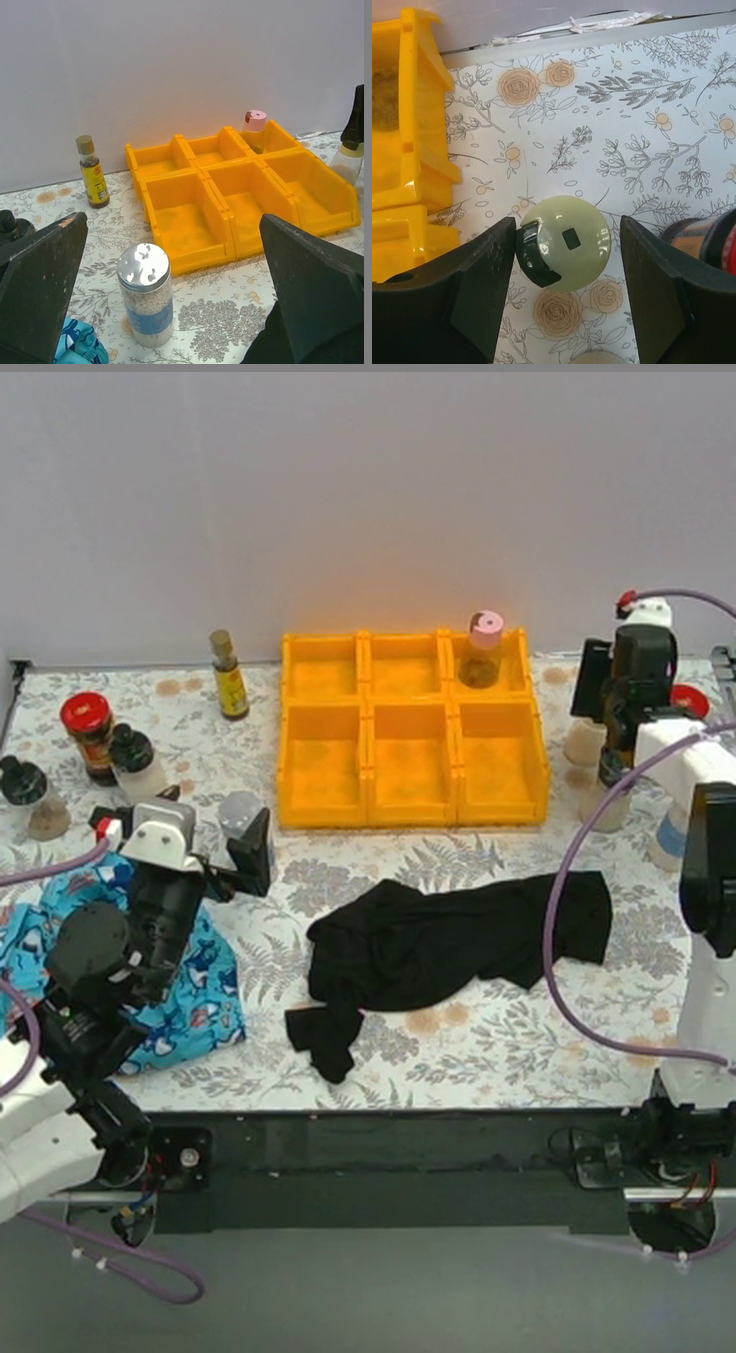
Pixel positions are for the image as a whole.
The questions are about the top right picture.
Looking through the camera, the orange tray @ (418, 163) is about 19.2 cm away.
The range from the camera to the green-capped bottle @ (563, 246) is 14.2 cm.
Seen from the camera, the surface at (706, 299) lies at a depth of 5.2 cm.
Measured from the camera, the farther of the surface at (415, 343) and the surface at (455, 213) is the surface at (455, 213).
